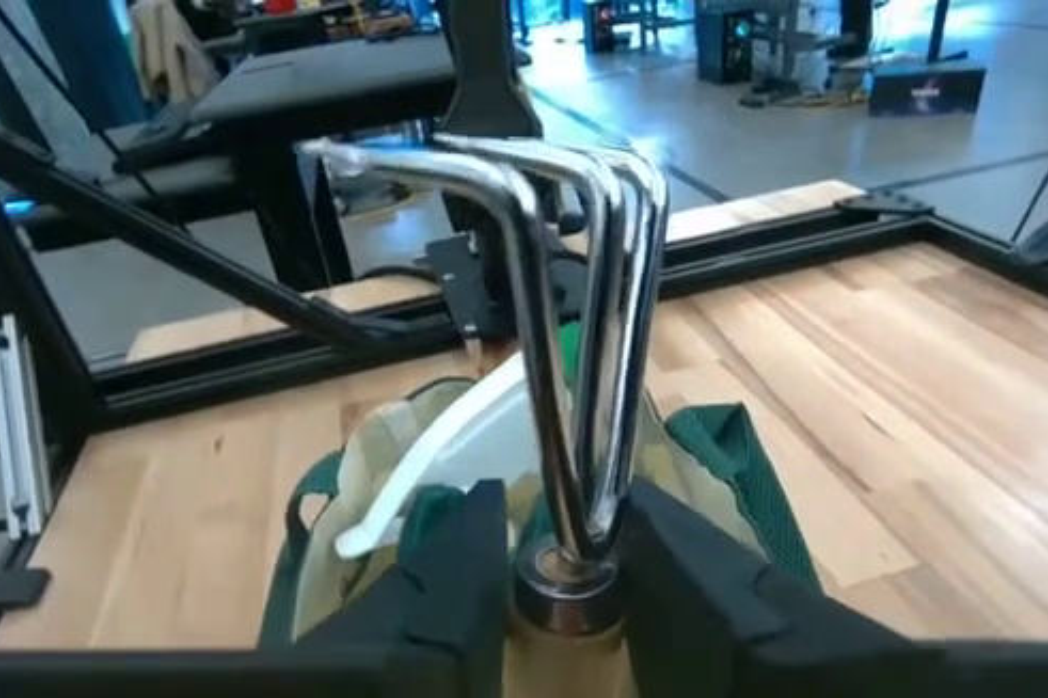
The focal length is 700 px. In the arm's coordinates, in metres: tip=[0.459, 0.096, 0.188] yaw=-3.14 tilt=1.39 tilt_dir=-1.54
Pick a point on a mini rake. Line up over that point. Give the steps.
Mini rake: at (538, 321)
Where the gripper would land: (562, 502)
Gap right in the picture ≈ 0.000 m
Gap up in the picture ≈ -0.006 m (measured parallel to the ground, though from here the point appears above the landing spot)
Picture right, in the arm's axes = (cos(yaw), sin(yaw)) = (cos(-3.14), sin(-3.14)) = (-1.000, -0.002)
Picture up, in the arm's axes = (-sin(yaw), cos(yaw)) = (0.002, -1.000)
Move = gap right · picture right + gap up · picture up = 0.000 · (-1.000, -0.002) + (-0.006) · (0.002, -1.000) = (0.000, 0.006) m
Goal = tip + move = (0.459, 0.096) + (0.000, 0.006) = (0.459, 0.102) m
Length of the move = √(0.000² + 0.006²) = 0.006 m
Lined up before moving (within 0.02 m)? 0.006 < 0.02, so yes
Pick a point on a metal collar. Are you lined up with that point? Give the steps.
Metal collar: at (566, 609)
Where the gripper would land: (562, 502)
Gap right in the picture ≈ -0.001 m
Gap up in the picture ≈ -0.021 m
Picture right, in the arm's axes = (cos(yaw), sin(yaw)) = (cos(-3.14), sin(-3.14)) = (-1.000, -0.002)
Picture up, in the arm's axes = (-sin(yaw), cos(yaw)) = (0.002, -1.000)
Move = gap right · picture right + gap up · picture up = -0.001 · (-1.000, -0.002) + (-0.021) · (0.002, -1.000) = (0.001, 0.021) m
Goal = tip + move = (0.459, 0.096) + (0.001, 0.021) = (0.460, 0.117) m
Length of the move = √(0.001² + 0.021²) = 0.021 m
Lined up (within 0.02 m)? 0.021 ≥ 0.02, so no
